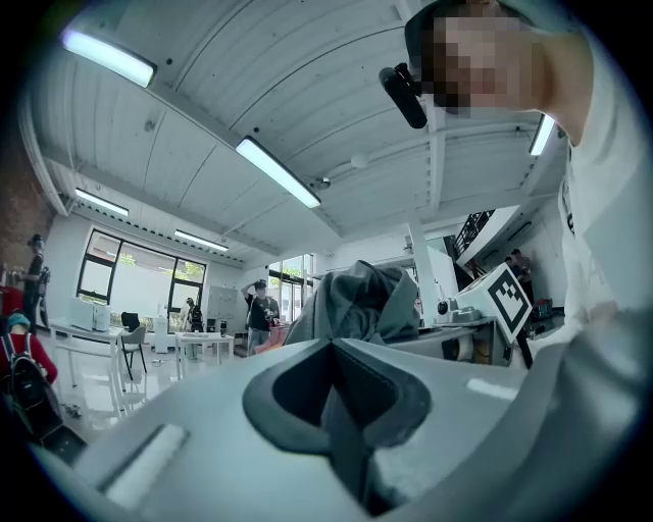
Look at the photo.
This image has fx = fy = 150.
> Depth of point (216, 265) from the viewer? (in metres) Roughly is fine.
4.14
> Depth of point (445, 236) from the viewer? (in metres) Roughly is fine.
7.71
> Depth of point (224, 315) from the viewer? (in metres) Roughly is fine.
3.82
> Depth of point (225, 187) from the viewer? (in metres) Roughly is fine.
1.89
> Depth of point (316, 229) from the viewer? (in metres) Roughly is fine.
3.27
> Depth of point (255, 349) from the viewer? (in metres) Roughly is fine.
2.15
